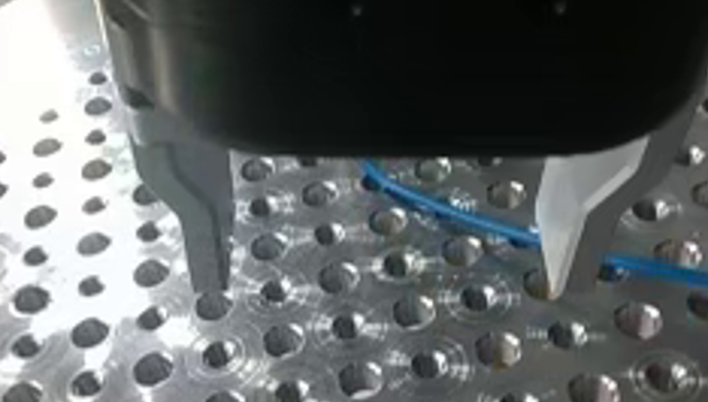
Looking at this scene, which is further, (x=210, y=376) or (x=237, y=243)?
(x=237, y=243)

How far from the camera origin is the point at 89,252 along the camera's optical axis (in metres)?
0.223

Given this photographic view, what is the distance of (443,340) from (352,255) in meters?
0.032

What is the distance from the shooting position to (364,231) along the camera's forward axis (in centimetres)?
21.5

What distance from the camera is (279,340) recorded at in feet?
0.643

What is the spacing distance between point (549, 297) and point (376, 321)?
0.037 m

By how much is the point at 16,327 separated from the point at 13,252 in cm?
2.5

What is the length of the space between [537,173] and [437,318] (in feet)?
0.159

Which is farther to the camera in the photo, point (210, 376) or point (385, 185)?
point (385, 185)

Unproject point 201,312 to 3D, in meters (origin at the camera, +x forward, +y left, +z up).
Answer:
(0.205, 0.034, -0.025)

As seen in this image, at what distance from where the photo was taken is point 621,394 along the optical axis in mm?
175

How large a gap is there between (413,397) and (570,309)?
1.51 inches

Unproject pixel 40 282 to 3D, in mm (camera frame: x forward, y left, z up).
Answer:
(218, 75, -20)

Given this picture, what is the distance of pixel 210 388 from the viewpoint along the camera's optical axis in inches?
7.45

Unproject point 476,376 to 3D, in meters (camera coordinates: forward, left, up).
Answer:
(0.183, -0.024, -0.035)

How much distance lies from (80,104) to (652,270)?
0.543ft

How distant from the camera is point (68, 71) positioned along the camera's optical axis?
0.280 metres

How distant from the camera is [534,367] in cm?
18.3

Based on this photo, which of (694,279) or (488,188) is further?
(488,188)

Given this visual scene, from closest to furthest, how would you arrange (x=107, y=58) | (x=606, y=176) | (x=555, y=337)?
(x=606, y=176)
(x=555, y=337)
(x=107, y=58)

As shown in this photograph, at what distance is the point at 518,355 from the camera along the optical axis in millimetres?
186

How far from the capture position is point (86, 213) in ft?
0.765

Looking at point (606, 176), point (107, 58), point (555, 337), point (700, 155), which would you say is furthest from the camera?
point (107, 58)
